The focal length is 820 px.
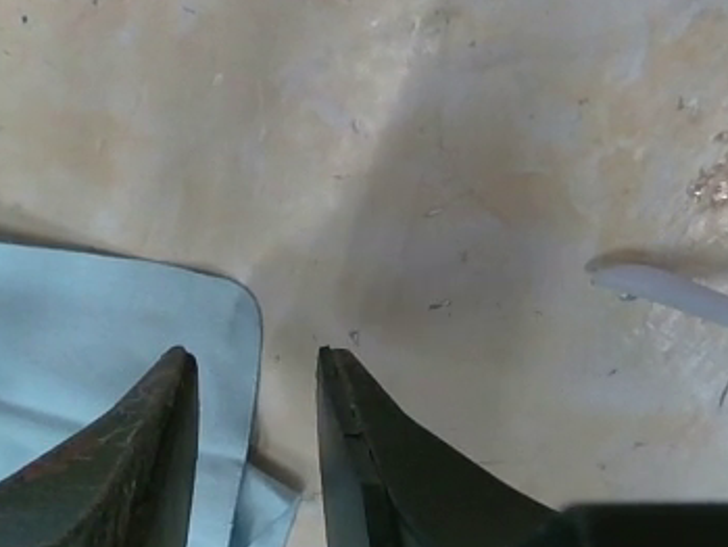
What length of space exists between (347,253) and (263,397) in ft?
0.119

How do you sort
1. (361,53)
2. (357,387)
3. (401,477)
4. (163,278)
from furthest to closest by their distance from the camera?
1. (163,278)
2. (361,53)
3. (357,387)
4. (401,477)

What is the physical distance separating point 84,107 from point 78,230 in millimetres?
26

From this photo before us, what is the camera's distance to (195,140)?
0.506 ft

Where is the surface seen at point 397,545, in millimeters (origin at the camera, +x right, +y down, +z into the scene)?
(3, 22, 67)

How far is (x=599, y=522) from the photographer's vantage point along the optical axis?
0.119 ft

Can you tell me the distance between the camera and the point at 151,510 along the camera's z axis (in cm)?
8.5

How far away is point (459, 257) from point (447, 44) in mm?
37

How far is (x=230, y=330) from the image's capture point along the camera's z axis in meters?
0.163

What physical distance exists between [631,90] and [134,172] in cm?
9.2

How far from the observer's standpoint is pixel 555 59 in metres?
0.136

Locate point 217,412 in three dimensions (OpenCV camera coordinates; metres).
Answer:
(-0.031, 0.029, 0.169)

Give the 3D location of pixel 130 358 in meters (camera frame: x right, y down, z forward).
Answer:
(-0.050, 0.018, 0.170)

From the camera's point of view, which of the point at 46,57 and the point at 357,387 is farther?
the point at 46,57

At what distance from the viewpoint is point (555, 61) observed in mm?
136

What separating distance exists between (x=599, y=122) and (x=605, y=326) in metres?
0.036

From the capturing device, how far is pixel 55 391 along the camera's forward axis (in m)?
0.177

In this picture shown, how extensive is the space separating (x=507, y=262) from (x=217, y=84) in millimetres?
62

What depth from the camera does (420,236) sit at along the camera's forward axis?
0.150 m

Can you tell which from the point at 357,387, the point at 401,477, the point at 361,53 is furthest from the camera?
the point at 361,53

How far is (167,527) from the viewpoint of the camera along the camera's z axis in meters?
0.097

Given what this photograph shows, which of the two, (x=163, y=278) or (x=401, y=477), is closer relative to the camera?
(x=401, y=477)

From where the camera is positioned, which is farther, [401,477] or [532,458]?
[532,458]
